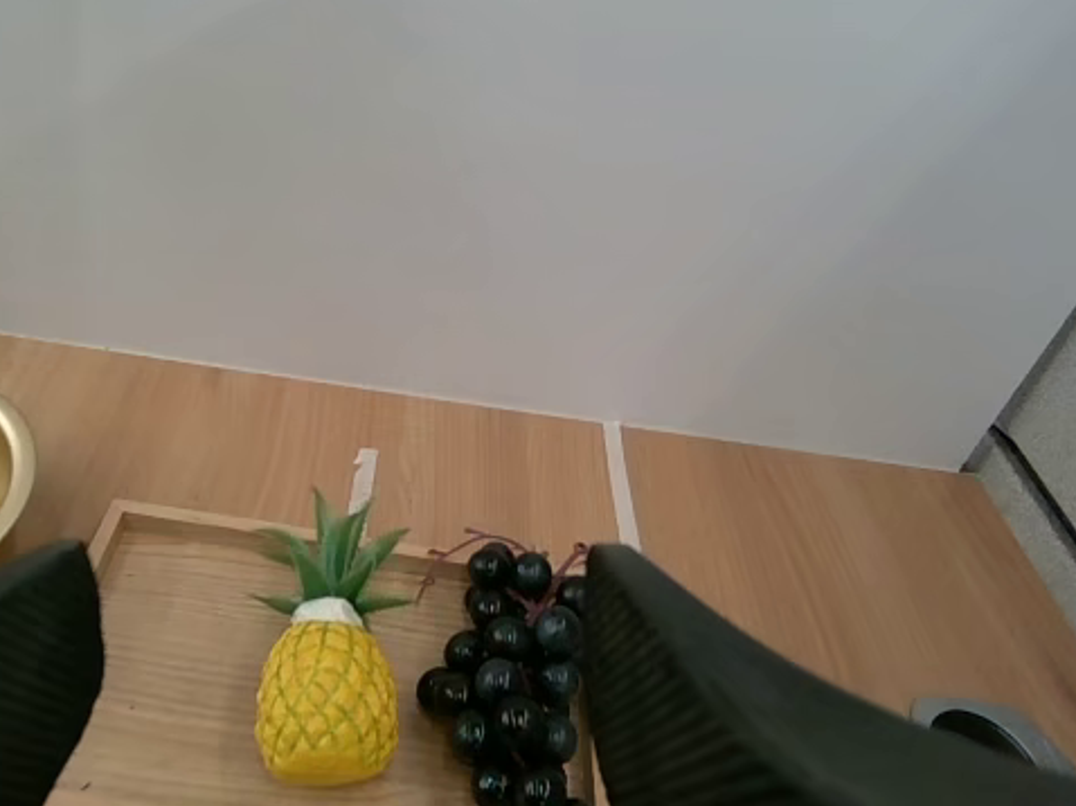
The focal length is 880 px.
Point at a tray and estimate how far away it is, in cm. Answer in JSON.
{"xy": [167, 775], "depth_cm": 37.0}
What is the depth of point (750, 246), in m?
0.523
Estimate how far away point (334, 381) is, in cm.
60.2
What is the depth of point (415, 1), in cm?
44.5
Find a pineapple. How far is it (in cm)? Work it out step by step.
Pixel: (327, 730)
Edge pixels: (318, 783), (340, 514)
Size in pixels = sqrt((340 - 318)^2 + (783 - 514)^2) = 270 px
True size: about 11.5 cm
Depth = focal length * true size / size in pixels = 880 * 11.5 / 270 = 37.5 cm
